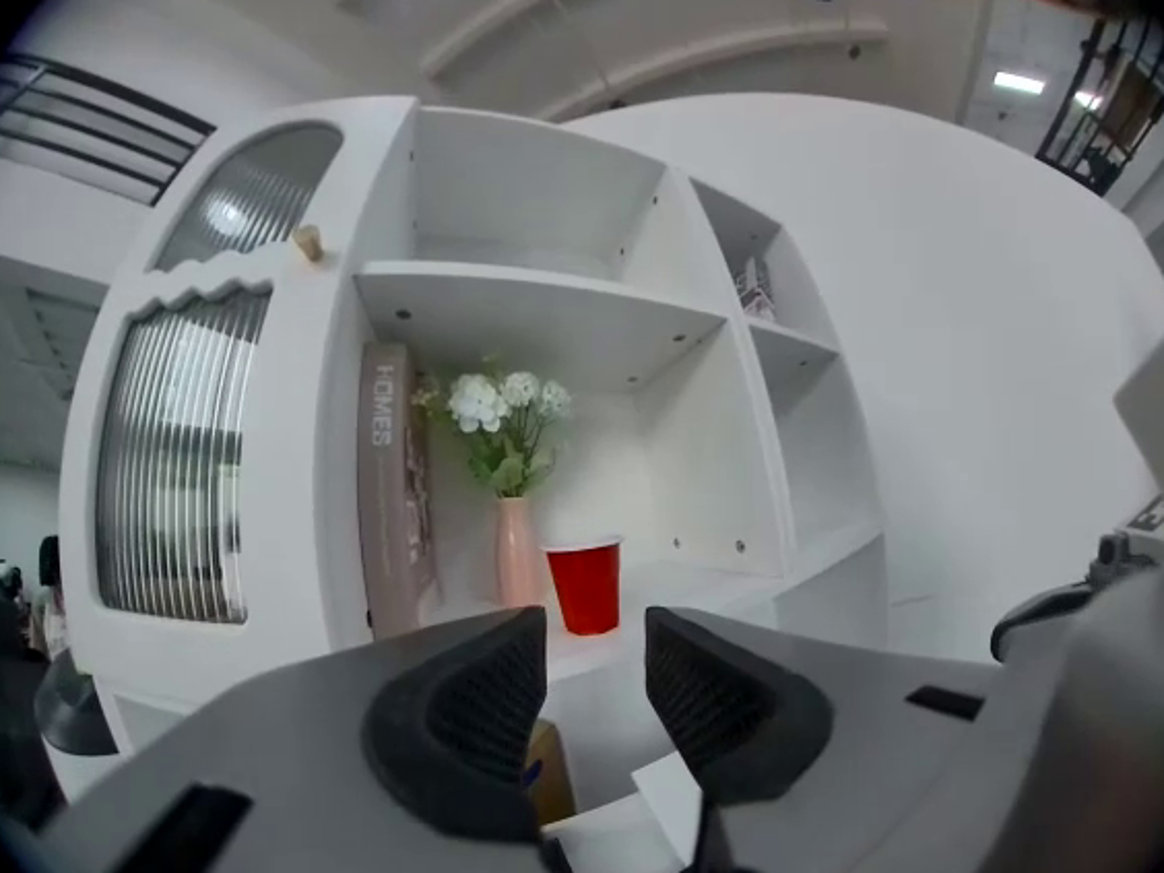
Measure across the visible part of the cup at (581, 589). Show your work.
Real size ≈ 5.5 cm
Edge pixels: (555, 594), (620, 584)
Size in the image = √((620 − 555)² + (594 − 584)²) = 66 px
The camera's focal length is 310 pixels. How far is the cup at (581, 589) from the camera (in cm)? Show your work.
Distance from the camera = focal length × real size ÷ size in the image = 310 × 5.5 ÷ 66 = 25.8 cm
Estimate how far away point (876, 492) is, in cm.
40.0
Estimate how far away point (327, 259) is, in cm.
17.0
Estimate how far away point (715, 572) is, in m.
0.370
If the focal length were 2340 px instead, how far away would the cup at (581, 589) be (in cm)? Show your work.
Distance from the camera = focal length × real size ÷ size in the image = 2340 × 5.5 ÷ 66 = 195.0 cm
